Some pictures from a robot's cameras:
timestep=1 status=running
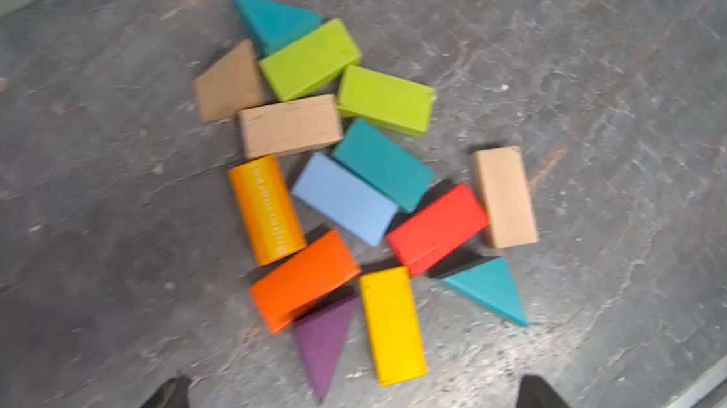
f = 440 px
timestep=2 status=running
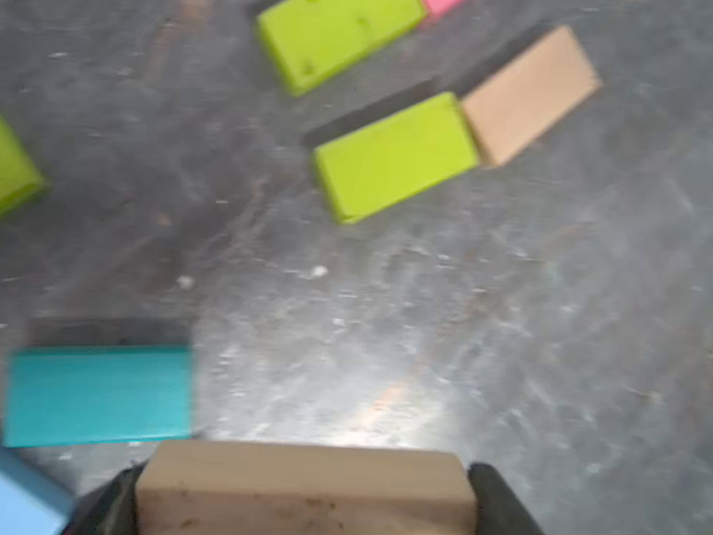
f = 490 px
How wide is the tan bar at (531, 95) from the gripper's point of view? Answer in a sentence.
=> In reality, the tan bar at (531, 95) is 30mm wide.
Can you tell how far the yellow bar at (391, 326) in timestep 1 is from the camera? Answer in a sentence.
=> Judging by eye, the yellow bar at (391, 326) in timestep 1 is 256mm from the camera.
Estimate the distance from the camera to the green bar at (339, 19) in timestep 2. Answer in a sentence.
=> The green bar at (339, 19) in timestep 2 has a depth from the camera of 186mm.
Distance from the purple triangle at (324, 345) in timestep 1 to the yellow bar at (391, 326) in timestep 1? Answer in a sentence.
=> Between the yellow bar at (391, 326) in timestep 1 and the purple triangle at (324, 345) in timestep 1, the distance is 42mm.
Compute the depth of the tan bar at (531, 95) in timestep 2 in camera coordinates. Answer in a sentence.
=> The z-distance from the camera to the tan bar at (531, 95) in timestep 2 is 200mm.
